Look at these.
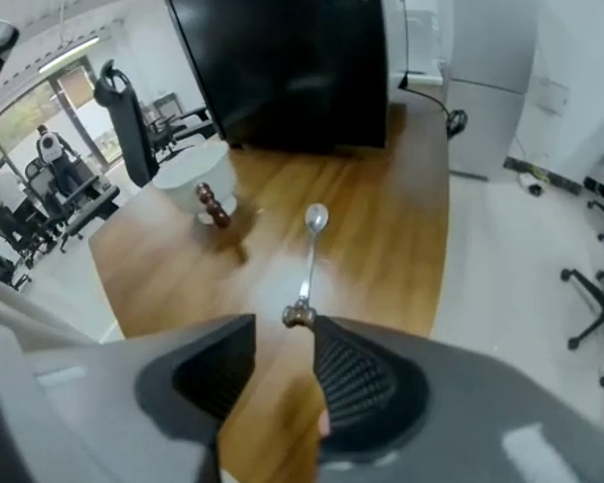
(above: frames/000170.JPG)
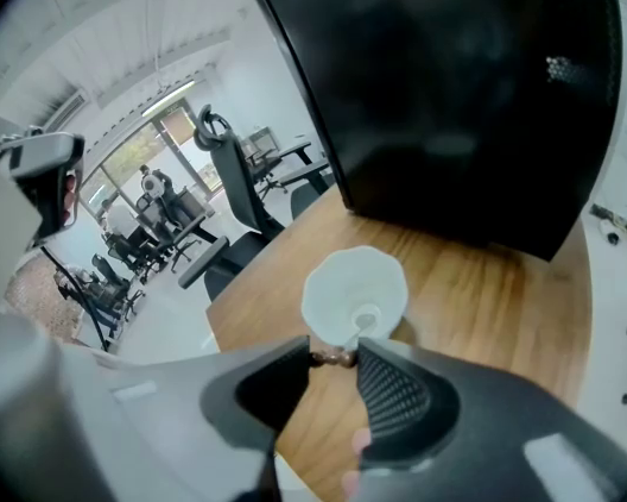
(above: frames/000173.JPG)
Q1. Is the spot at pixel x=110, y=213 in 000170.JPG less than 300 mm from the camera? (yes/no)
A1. No

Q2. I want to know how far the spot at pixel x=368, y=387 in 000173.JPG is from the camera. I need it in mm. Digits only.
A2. 83

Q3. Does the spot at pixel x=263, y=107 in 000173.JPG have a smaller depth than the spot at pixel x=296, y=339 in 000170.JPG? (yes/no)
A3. No

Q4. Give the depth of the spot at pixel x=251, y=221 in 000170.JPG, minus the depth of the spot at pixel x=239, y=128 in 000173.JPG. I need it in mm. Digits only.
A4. -3666

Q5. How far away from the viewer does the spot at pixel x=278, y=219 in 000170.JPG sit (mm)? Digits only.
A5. 242

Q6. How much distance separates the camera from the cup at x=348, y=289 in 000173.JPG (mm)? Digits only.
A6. 190

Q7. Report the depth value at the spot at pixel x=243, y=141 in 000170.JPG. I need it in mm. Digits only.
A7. 389

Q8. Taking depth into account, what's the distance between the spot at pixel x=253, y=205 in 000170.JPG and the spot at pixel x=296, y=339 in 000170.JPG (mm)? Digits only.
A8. 186

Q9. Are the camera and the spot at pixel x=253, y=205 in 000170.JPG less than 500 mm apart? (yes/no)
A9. Yes

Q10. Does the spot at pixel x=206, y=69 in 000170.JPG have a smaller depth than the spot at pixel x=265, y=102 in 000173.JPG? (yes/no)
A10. Yes

